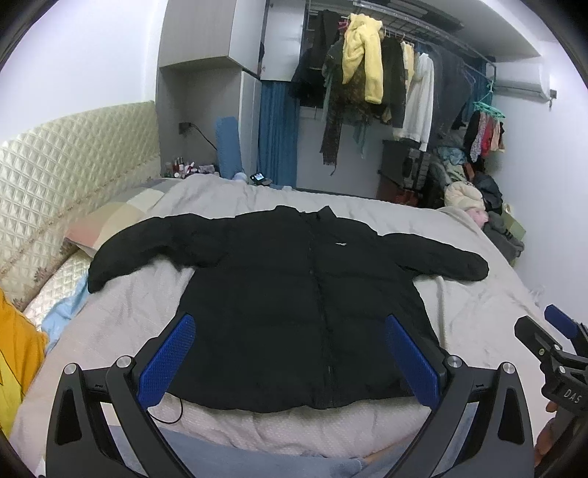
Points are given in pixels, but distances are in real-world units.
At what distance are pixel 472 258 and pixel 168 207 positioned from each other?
44.26 inches

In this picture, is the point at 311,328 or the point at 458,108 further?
the point at 458,108

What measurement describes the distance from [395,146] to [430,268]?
1848 mm

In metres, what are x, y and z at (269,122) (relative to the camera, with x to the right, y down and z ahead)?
(-0.207, -1.255, 2.045)

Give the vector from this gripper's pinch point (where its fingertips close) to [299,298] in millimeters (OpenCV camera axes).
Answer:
(21, 70, 325)

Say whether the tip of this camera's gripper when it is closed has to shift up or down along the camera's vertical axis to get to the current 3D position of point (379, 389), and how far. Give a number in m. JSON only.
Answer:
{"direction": "down", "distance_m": 0.180}

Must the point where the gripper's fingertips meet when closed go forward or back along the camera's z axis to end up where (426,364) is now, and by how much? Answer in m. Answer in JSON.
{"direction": "back", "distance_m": 0.065}

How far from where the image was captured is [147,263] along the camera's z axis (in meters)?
0.508

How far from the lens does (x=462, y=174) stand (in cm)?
161.1

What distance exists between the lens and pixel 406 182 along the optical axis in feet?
6.093

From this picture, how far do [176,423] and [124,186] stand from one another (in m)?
1.062

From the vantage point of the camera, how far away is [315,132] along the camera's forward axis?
2.202m

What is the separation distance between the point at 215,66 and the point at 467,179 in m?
2.302

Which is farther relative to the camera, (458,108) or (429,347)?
(458,108)

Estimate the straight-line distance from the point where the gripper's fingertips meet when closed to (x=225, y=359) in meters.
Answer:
0.263

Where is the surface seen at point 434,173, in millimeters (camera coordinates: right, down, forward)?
(1385, -707, 1769)

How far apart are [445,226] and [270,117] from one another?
1.884 meters

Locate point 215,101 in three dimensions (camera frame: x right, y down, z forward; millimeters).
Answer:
(-526, -1034, 1305)

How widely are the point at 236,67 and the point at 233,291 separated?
150.2 cm

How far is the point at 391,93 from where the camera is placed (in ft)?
3.571

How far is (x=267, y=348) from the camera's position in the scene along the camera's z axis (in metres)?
0.346

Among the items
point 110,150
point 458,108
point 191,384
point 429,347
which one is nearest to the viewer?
point 429,347

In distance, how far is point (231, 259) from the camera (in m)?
0.589

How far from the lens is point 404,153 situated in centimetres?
179.0

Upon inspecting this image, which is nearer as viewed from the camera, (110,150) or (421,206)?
(110,150)

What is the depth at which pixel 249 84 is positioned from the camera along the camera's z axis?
4.544 ft

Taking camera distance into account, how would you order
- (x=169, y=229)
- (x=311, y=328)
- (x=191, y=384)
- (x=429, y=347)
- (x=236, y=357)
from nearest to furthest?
(x=429, y=347)
(x=191, y=384)
(x=236, y=357)
(x=311, y=328)
(x=169, y=229)
